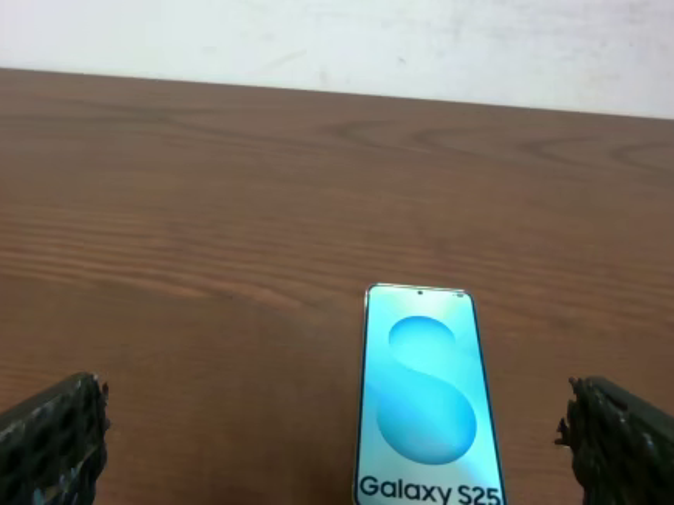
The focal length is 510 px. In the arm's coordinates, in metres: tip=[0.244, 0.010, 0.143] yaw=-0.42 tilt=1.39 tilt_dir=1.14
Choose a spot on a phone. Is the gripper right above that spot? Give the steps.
Phone: pixel (426, 445)
Going straight down, the gripper lands: below the picture
Error right in the picture: about 0.054 m
Error up in the picture: about 0.078 m
Picture right, in the arm's axes = (cos(yaw), sin(yaw)) = (cos(-0.42), sin(-0.42)) = (0.913, -0.408)
Picture up, in the arm's axes = (-sin(yaw), cos(yaw)) = (0.408, 0.913)
Move = error right * picture right + error up * picture up = 0.054 * (0.913, -0.408) + 0.078 * (0.408, 0.913) = (0.081, 0.049) m
Goal = tip + move = (0.244, 0.010) + (0.081, 0.049) = (0.325, 0.059) m
Distance to move = sqrt(0.081^2 + 0.049^2) = 0.095 m
Lined up (within 0.02 m)? 0.095 >= 0.02, so no
